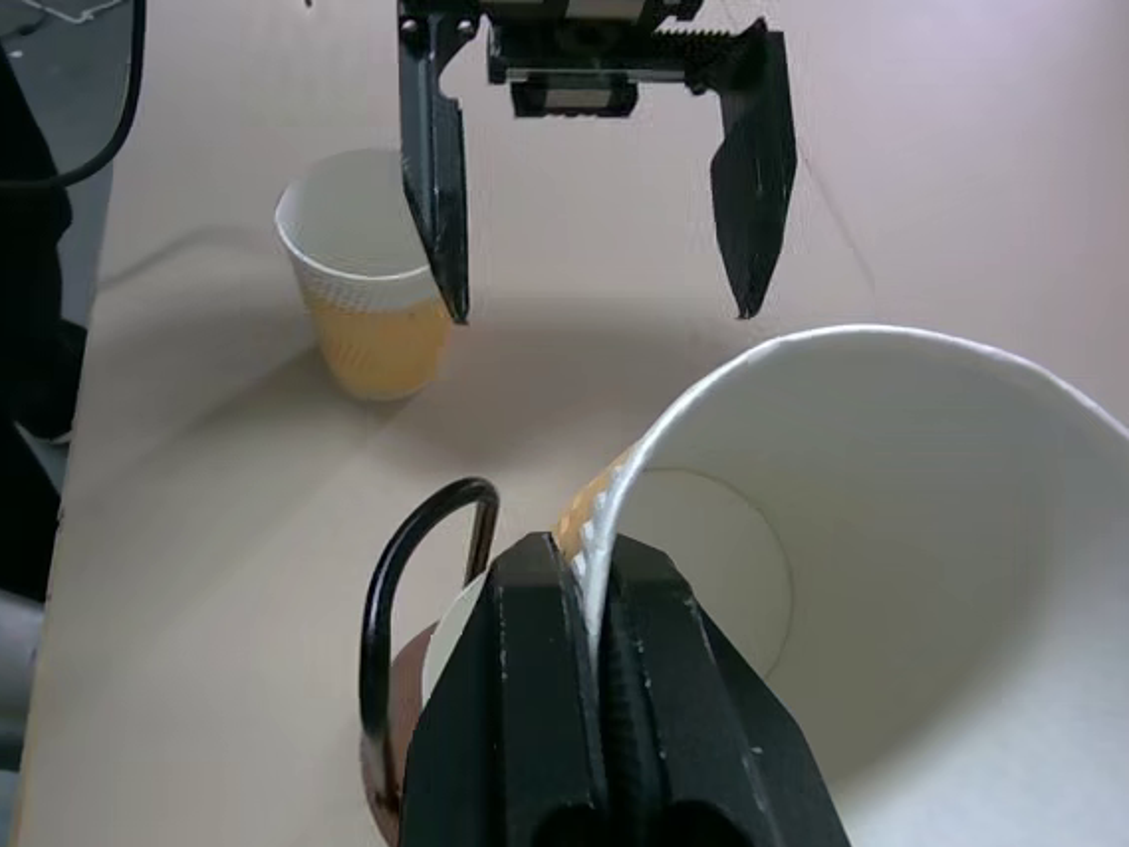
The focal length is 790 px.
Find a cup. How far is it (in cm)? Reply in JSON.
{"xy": [346, 227], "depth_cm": 31.9}
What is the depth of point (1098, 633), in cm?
10.4
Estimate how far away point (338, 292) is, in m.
0.287
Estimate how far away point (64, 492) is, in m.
0.315
